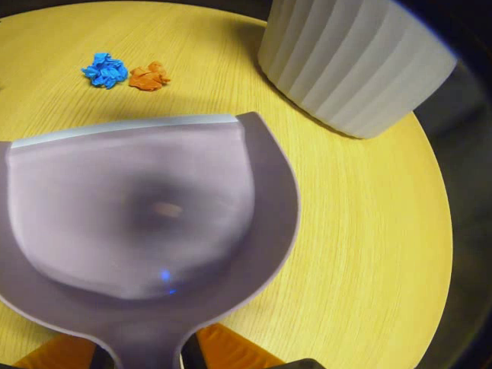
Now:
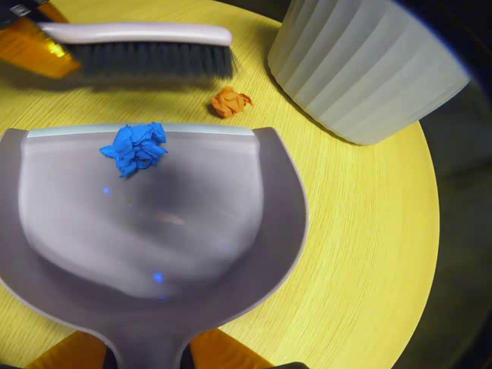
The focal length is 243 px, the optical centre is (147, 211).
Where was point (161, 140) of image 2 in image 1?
moved
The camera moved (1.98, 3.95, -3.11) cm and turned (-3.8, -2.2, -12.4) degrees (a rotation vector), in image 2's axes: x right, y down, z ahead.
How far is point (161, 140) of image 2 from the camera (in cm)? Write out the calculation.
Same point in image 1: it moved, so can't triangulate
Depth ~ 18.3 cm
